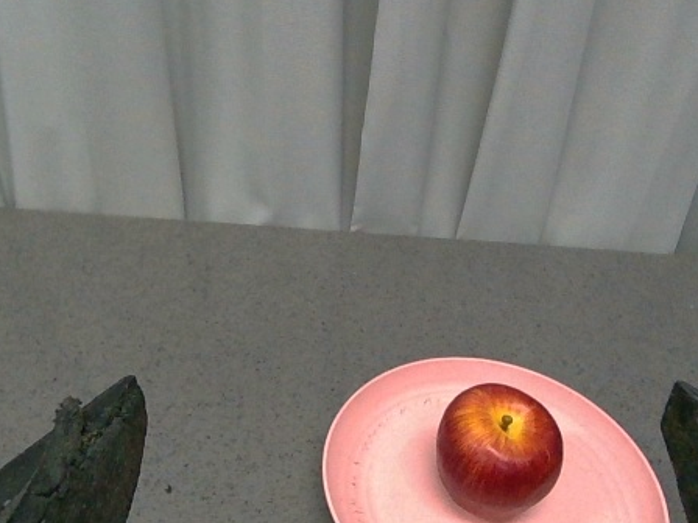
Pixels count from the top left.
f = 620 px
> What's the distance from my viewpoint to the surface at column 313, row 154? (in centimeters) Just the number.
70.1
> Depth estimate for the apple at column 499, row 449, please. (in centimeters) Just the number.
37.2
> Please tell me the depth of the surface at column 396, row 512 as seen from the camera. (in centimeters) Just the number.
40.1
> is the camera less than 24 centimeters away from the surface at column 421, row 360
No
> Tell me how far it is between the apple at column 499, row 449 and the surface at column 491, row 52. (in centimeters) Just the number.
43.0
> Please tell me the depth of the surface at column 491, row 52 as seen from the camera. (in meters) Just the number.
0.645
